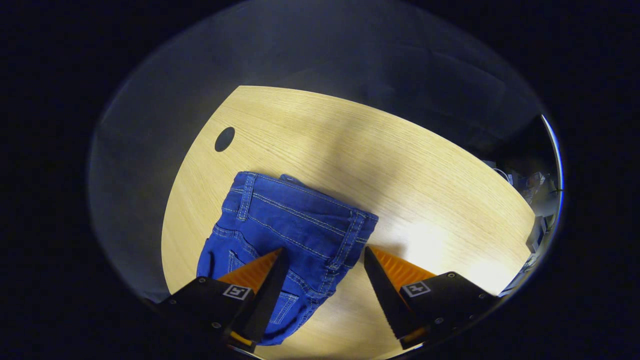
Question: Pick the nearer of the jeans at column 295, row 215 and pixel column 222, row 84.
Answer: jeans at column 295, row 215

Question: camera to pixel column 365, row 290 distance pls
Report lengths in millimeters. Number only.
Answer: 127

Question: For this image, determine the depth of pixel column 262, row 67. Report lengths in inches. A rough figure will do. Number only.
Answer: 11

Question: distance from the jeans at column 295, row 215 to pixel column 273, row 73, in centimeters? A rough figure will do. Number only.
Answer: 42

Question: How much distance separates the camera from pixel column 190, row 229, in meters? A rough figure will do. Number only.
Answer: 0.22

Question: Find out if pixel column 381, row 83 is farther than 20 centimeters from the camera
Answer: yes

